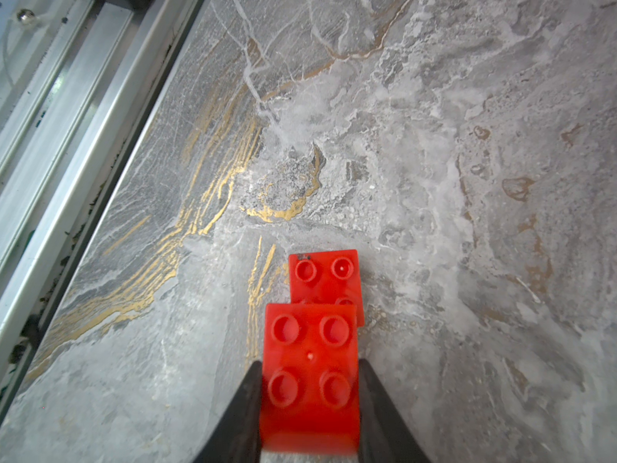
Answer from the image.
1. Given the red square lego brick at (308, 340) and the surface at (484, 102), return the one farther from the camera.
The surface at (484, 102) is further away.
2. What's the distance from my viewpoint to the surface at (121, 362) (mm)?
Estimated at 132 millimetres.
3. Say the depth of the surface at (167, 52). Measure in mm.
Estimated at 163 millimetres.
4. How far back from the lens is the surface at (22, 98) (mm)?
It's 158 millimetres away.
5. How far is the surface at (397, 305) from where the picture was taken (mm)?
Depth: 128 millimetres.
6. Depth reading at the surface at (604, 240) (mm)?
128 millimetres.
7. Less than 260 millimetres from the camera: is that where the surface at (523, 85) is? True or false?
true
8. Find the distance between the surface at (22, 98) and the red square lego brick at (308, 340). Measure in mm.
About 216 millimetres, straight-line.
